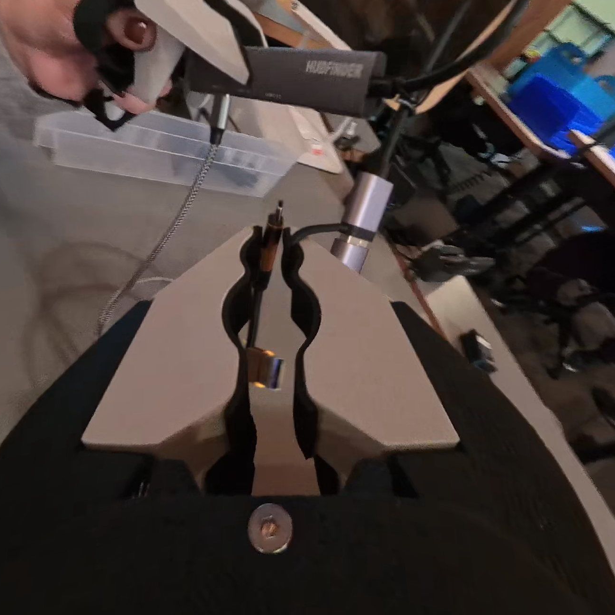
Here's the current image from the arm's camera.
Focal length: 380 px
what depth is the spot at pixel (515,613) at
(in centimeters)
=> Around 5.0 centimeters.
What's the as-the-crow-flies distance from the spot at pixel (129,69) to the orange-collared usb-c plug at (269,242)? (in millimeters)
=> approx 141 millimeters
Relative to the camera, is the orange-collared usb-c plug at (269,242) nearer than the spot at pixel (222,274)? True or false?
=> False.
